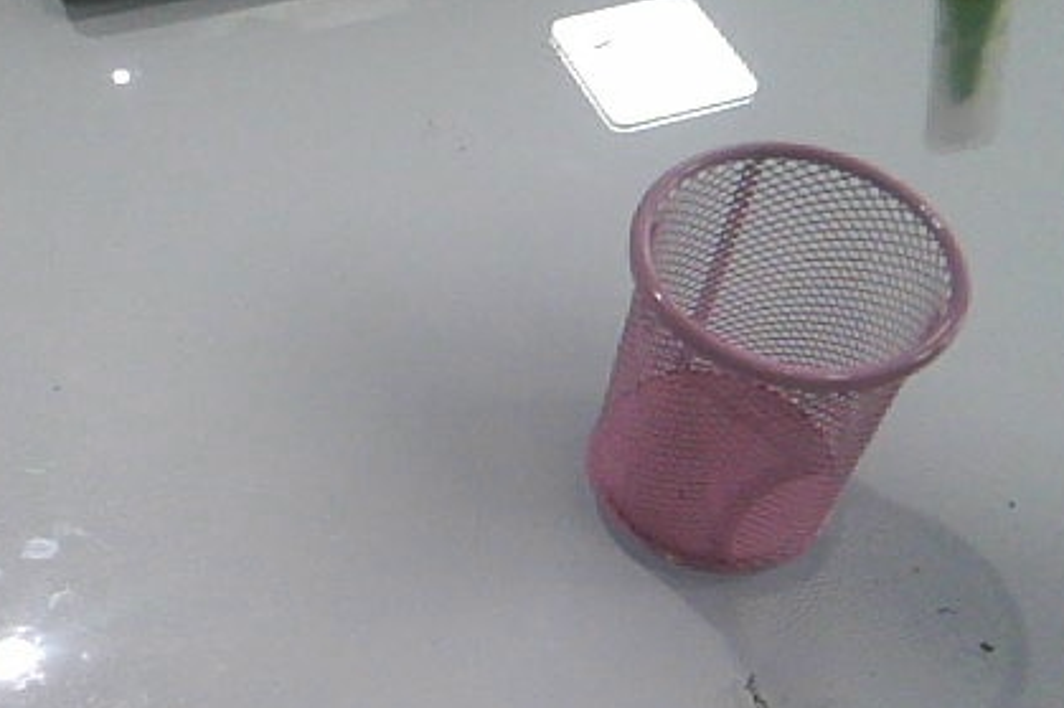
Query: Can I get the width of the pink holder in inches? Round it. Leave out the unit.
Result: 3
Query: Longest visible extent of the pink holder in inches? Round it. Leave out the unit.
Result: 5
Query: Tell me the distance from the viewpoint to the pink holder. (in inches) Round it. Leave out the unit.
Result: 15
